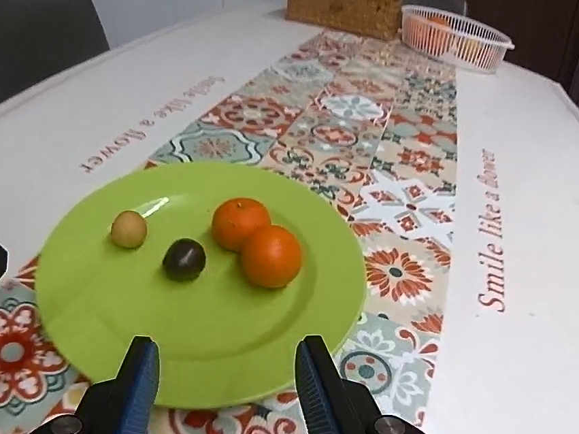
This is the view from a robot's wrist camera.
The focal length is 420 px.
- After a 180-degree roll of the camera about its lens axis, is the big orange @ (272,258) pictured to the right or left of the small dark fruit @ (185,258)?
= left
- If the green plate @ (226,335) and the big orange @ (272,258) were each laid flat in a case, which would need the longer case, the big orange @ (272,258) or the green plate @ (226,335)?
= the green plate
- If a scanner bar swept this photo starting at its right side, which would it pass over sooner, the small dark fruit @ (185,258) or the big orange @ (272,258)?
= the big orange
